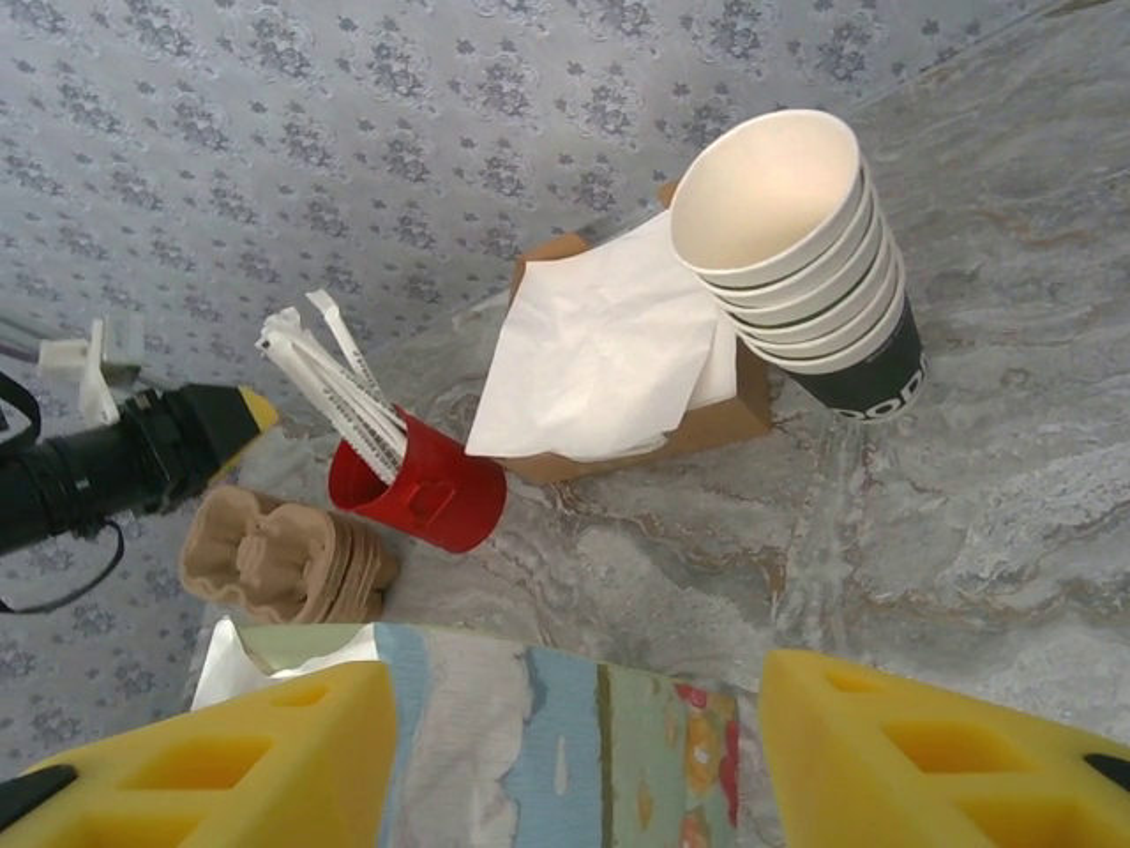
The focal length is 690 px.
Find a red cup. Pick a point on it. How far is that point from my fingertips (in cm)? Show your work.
Where the fingertips would meet: pixel (575, 686), depth: about 9.3 cm
Red cup: pixel (445, 499), depth: about 54.6 cm
Ahead = object depth - fingertip depth = 54.6 - 9.3 = 45.3 cm
Right of the fingertips: about -9.7 cm
Down from the fingertips: about 2.3 cm
Distance = sqrt(ahead^2 + right^2 + down^2) = sqrt(45.3^2 + (-9.7)^2 + 2.3^2) = 46.4 cm
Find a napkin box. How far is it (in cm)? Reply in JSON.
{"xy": [735, 419], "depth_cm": 45.5}
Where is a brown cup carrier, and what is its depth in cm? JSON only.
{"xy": [295, 564], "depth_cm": 62.6}
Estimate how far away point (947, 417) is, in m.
0.404
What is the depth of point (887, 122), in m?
0.516
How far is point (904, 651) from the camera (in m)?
0.368
